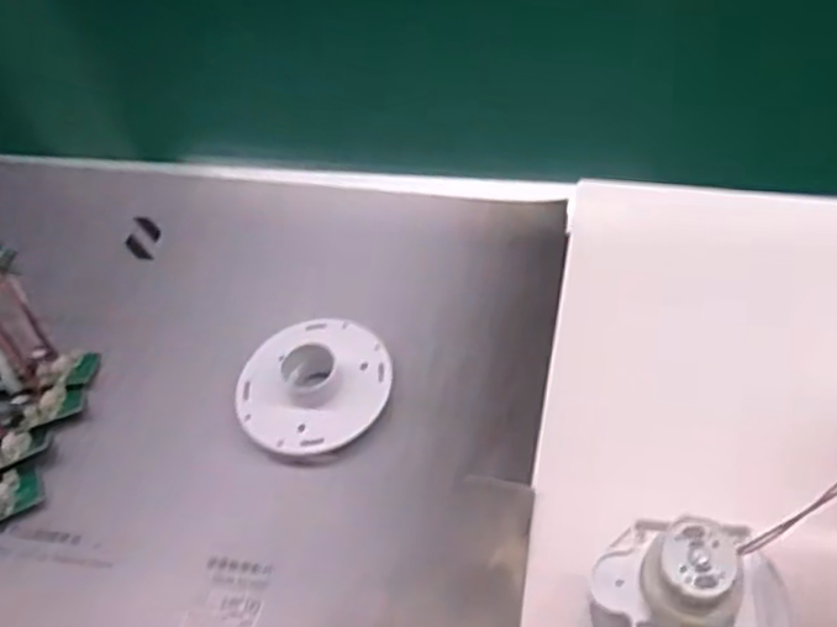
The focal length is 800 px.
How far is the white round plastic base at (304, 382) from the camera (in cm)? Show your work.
Edges: (234, 391), (392, 390)
Real size ≈ 7.4 cm
Apparent size = √((392 − 234)² + (391 − 390)²) = 158 px
Depth = focal length × real size ÷ apparent size = 800 × 7.4 ÷ 158 = 37.5 cm
